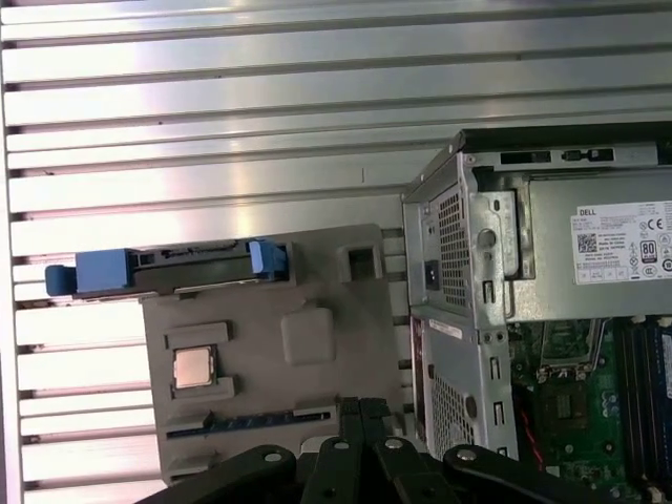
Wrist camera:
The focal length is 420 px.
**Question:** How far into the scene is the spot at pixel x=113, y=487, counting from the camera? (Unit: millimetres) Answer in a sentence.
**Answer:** That's 366 mm.

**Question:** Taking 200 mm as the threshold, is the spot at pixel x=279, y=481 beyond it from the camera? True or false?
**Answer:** false

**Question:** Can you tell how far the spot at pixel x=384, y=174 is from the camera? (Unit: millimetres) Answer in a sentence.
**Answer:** It's roughly 383 mm from the lens.

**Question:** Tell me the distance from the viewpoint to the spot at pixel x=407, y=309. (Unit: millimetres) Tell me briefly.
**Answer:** Around 378 mm.

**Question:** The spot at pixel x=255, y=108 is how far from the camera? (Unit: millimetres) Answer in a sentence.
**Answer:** Its depth is about 384 mm.

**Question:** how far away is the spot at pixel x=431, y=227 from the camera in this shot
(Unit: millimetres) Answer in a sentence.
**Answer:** The depth is 341 mm.

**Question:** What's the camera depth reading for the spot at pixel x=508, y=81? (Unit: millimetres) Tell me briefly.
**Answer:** About 390 mm from the camera.

